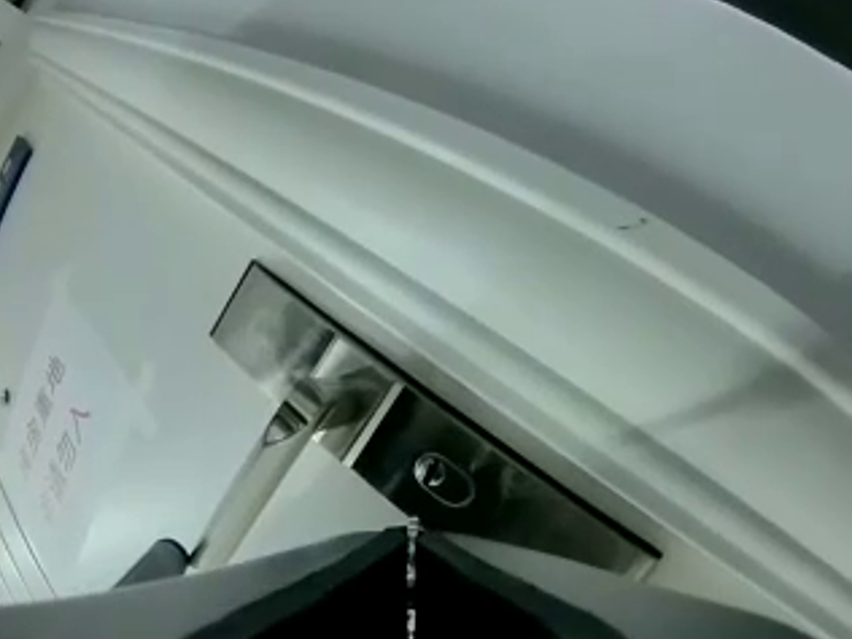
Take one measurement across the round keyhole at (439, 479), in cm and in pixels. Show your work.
True span ≈ 3.8 cm
Edges: (416, 461), (470, 502)
Apparent span = sqrt((470 - 416)^2 + (502 - 461)^2) = 68 px
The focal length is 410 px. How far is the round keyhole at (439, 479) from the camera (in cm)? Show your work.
Depth = focal length * true span / apparent span = 410 * 3.8 / 68 = 22.9 cm
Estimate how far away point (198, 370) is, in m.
0.31
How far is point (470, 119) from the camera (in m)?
0.22
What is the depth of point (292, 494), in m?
0.27
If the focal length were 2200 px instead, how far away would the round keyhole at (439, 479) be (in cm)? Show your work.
Depth = focal length * true span / apparent span = 2200 * 3.8 / 68 = 122.9 cm
